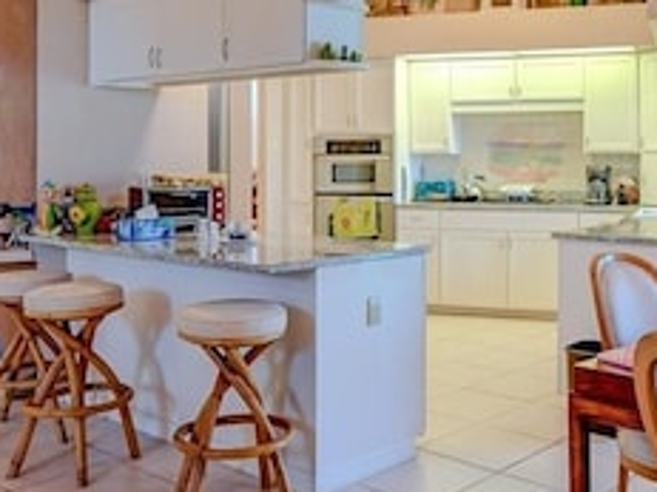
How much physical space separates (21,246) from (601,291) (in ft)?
12.0

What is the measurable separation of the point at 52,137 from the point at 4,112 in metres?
0.69

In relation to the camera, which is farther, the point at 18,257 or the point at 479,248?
the point at 479,248

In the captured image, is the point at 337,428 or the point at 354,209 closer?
the point at 337,428

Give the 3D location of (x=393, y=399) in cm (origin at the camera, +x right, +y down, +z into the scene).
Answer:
(30, 64, 382)

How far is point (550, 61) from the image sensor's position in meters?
6.79

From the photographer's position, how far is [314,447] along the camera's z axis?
3554 millimetres

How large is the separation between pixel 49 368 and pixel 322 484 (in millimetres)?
1348

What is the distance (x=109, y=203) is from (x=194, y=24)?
49.4 inches

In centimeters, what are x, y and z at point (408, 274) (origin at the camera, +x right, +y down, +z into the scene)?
(36, 12, 381)

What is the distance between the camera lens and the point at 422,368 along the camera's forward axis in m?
3.91

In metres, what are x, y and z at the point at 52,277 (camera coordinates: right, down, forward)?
(-1.30, 0.13, 4.63)

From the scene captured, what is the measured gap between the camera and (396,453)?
3832 millimetres

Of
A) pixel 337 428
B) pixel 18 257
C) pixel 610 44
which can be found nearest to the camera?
pixel 337 428

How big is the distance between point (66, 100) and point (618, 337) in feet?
11.0

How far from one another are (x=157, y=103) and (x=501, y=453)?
110 inches

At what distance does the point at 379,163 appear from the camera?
7094 millimetres

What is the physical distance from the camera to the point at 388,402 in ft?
12.4

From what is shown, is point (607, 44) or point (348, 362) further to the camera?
point (607, 44)

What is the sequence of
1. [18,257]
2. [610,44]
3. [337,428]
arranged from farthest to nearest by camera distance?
[610,44] > [18,257] > [337,428]

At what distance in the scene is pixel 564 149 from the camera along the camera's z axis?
7.19m

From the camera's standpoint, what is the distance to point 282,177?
25.0 ft

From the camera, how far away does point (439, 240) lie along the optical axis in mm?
6966
